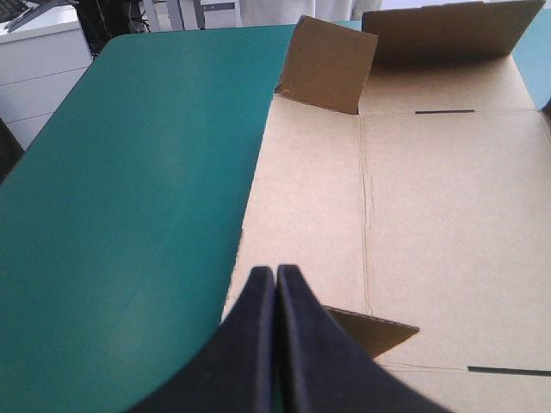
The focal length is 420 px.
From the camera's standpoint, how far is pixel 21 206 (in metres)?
0.41

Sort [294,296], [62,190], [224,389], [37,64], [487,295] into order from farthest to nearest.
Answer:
[37,64]
[62,190]
[487,295]
[294,296]
[224,389]

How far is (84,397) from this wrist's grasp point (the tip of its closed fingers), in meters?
0.21

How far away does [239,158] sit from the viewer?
0.44 meters

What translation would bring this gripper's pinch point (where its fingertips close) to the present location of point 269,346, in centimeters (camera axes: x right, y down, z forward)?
(-0.2, -0.1, -3.9)

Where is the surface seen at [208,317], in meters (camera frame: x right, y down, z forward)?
(-0.045, 0.094, 0.302)

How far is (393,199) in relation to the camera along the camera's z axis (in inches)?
13.94

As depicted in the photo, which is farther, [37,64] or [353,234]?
[37,64]

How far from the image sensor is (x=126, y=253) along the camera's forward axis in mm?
353

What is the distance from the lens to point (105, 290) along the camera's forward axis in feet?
1.07

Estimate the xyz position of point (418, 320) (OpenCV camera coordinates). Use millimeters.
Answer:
(98, 91, 288)

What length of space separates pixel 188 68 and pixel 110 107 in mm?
132

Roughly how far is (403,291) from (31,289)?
279 millimetres

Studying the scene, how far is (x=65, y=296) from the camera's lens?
32.5 centimetres

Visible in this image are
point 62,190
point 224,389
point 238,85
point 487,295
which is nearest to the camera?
point 224,389

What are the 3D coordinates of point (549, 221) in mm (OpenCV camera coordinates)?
(216, 28, 334)

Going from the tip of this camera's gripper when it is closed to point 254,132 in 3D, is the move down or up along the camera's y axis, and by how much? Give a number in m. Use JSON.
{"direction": "up", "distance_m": 0.092}

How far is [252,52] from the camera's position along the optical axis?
644 millimetres

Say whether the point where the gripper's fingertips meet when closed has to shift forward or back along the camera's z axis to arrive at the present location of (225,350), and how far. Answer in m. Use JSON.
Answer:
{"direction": "back", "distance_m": 0.044}

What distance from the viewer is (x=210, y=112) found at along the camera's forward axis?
1.705ft

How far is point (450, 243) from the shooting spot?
0.33 metres

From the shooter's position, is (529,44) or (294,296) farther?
(529,44)

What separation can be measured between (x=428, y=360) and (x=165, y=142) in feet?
1.11

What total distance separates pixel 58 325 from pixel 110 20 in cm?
206.5

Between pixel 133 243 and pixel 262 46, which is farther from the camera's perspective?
pixel 262 46

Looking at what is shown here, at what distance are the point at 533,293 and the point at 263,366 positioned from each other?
292 millimetres

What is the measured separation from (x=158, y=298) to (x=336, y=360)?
26.9cm
